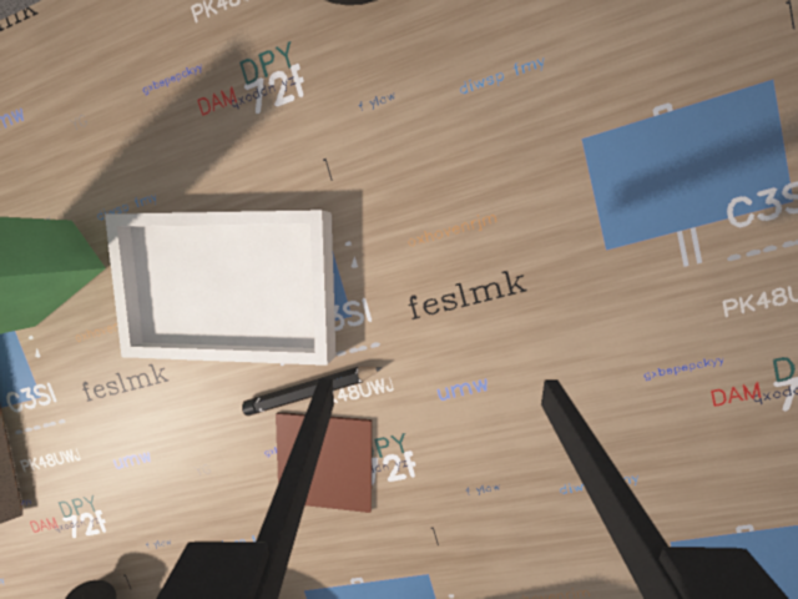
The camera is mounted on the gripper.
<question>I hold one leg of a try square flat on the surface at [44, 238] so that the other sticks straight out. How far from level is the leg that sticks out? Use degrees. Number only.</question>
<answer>0</answer>
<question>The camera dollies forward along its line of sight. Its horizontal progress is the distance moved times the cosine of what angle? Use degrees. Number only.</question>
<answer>78</answer>
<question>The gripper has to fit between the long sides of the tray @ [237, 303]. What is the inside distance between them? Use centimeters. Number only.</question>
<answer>7.1</answer>
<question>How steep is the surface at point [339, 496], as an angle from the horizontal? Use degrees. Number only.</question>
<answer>0</answer>
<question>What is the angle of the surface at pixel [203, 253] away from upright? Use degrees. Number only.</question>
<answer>90</answer>
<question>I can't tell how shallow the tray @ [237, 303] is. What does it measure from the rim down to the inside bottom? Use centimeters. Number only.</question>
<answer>1.0</answer>
